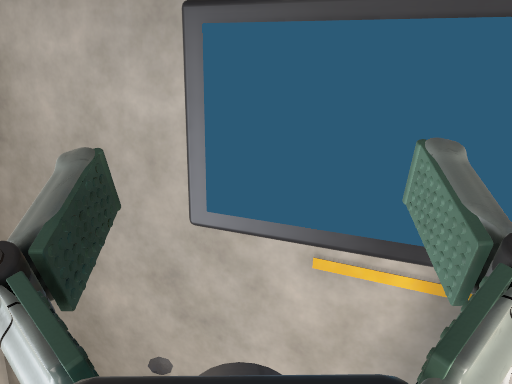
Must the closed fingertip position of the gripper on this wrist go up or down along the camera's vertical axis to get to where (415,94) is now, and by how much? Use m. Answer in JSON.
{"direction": "up", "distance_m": 0.082}

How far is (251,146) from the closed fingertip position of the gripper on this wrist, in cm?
31.7

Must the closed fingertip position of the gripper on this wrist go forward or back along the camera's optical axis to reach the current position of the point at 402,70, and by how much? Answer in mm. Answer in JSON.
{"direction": "forward", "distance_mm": 238}

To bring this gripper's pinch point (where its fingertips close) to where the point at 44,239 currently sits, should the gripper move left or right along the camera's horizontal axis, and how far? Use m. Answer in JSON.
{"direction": "left", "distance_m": 0.051}

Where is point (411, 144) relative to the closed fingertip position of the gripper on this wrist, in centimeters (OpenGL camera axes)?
(14.4, 3.8, -25.2)

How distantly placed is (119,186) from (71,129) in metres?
0.306

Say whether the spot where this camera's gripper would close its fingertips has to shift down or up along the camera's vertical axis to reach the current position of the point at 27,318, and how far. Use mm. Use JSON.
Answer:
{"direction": "down", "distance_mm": 31}

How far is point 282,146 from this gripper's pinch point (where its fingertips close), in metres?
0.305

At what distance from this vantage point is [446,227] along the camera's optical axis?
4.28 inches

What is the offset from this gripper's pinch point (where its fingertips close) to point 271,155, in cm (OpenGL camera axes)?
(1.6, 3.3, -30.8)

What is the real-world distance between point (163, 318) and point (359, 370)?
0.828m

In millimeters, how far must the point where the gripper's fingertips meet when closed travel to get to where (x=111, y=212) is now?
50

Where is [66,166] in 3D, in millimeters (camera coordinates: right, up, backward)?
(-55, 7, -121)

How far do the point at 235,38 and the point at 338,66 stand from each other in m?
0.110

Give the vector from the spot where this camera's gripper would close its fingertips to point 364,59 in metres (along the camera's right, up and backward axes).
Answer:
(0.099, 0.116, -0.247)

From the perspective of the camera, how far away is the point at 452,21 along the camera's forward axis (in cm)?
35.0

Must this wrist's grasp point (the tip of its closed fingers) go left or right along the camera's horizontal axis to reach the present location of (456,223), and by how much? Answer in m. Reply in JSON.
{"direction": "right", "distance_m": 0.049}

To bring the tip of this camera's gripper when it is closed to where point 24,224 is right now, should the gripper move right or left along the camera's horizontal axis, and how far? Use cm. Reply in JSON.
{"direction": "left", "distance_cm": 5.9}

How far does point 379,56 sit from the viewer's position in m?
0.378

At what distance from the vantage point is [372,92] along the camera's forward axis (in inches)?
15.31
